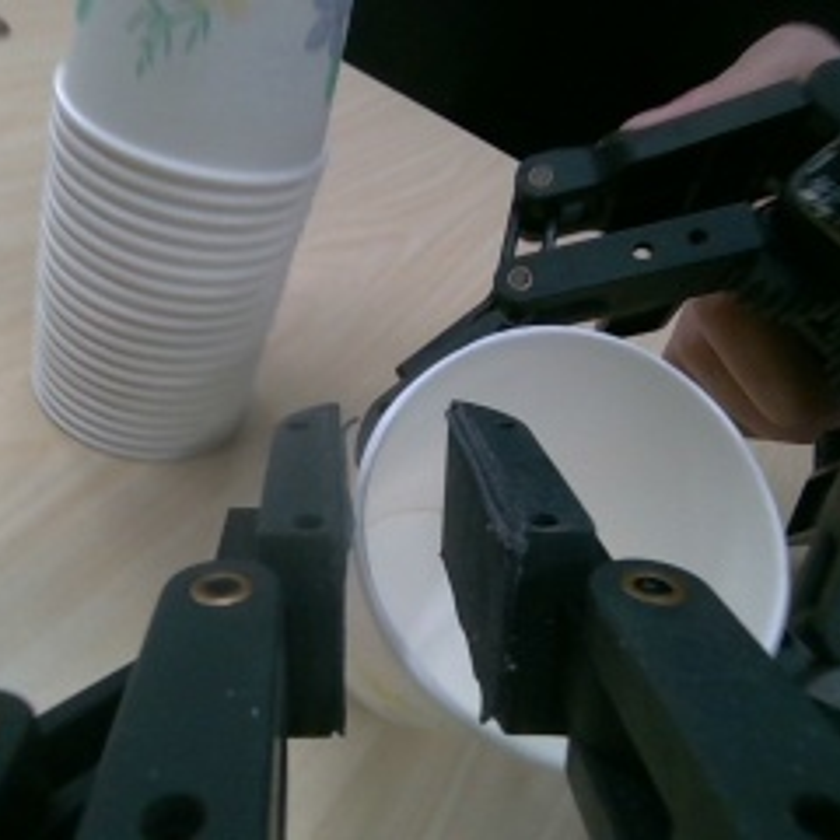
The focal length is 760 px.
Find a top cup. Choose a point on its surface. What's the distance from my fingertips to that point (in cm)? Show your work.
Where the fingertips would meet: at (387, 470), depth ≈ 11.4 cm
Top cup: at (201, 78), depth ≈ 16.5 cm
Forward = object depth − fingertip depth = 16.5 − 11.4 = 5.1 cm
Right of the fingertips ≈ -3.6 cm
Down from the fingertips ≈ -8.2 cm
Distance = √(forward² + right² + down²) = √(5.1² + (-3.6)² + (-8.2)²) = 10.3 cm
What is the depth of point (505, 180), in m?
0.512
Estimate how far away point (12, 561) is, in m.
0.204
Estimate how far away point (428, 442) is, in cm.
11.8
